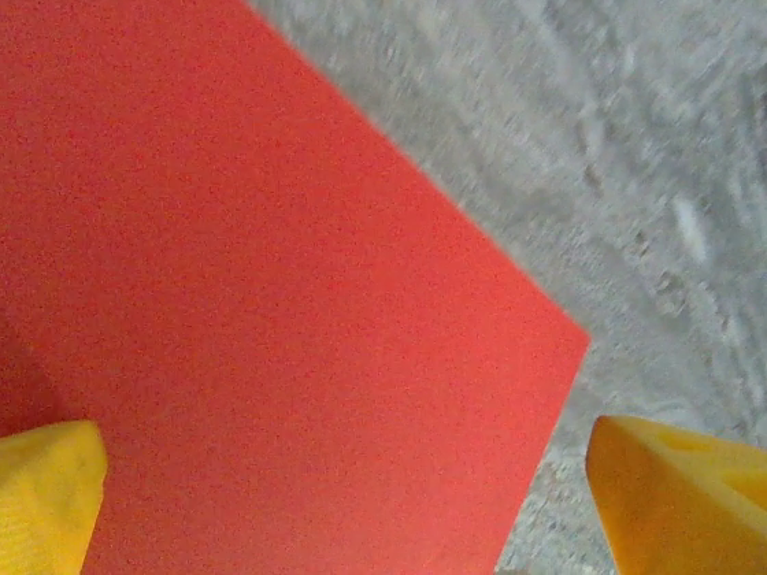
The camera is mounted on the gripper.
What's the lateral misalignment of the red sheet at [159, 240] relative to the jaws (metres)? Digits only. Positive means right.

-0.034

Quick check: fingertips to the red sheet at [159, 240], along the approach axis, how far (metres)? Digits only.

0.022

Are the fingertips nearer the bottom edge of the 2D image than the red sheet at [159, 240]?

yes

